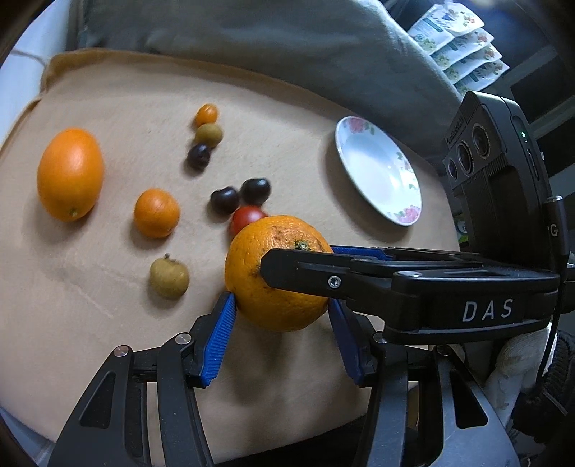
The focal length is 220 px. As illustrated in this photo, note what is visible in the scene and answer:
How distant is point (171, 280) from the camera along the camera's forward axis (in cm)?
12.8

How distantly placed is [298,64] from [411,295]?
0.296 meters

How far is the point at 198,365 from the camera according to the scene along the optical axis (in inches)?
2.47

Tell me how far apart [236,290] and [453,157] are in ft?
0.549

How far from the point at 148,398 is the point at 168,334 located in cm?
5.7

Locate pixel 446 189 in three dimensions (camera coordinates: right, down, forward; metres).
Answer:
(0.501, -0.148, 0.530)

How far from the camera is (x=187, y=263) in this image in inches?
6.20

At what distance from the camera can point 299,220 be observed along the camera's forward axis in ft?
0.423

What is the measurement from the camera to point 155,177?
16.4 centimetres

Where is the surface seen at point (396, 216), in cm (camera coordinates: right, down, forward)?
(14.9, -2.9, 26.2)

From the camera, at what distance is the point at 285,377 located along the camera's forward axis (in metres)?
0.158

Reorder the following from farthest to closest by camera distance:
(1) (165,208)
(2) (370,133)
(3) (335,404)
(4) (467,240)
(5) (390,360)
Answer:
(4) (467,240) → (2) (370,133) → (3) (335,404) → (1) (165,208) → (5) (390,360)

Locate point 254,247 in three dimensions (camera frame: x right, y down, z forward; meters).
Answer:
(-0.015, 0.005, 0.113)

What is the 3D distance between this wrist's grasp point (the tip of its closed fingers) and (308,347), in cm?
8.1

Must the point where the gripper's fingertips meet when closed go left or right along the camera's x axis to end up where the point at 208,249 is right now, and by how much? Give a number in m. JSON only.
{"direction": "left", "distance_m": 0.059}

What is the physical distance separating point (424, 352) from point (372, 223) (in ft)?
0.729

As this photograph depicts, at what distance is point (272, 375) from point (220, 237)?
0.122 metres

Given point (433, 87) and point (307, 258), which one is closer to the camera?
point (307, 258)

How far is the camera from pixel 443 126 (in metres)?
0.308

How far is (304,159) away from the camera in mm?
246

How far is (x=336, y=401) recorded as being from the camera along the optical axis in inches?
6.57

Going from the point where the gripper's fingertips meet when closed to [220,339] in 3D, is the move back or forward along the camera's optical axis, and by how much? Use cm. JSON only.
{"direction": "back", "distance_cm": 4.5}

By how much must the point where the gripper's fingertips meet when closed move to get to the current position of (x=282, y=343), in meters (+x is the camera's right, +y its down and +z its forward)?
(0.000, 0.053, 0.038)

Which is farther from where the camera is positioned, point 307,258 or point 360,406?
point 360,406

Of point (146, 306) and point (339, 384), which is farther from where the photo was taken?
point (339, 384)

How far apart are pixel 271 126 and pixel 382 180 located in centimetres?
18.2

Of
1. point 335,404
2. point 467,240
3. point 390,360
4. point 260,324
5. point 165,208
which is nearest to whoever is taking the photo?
point 390,360
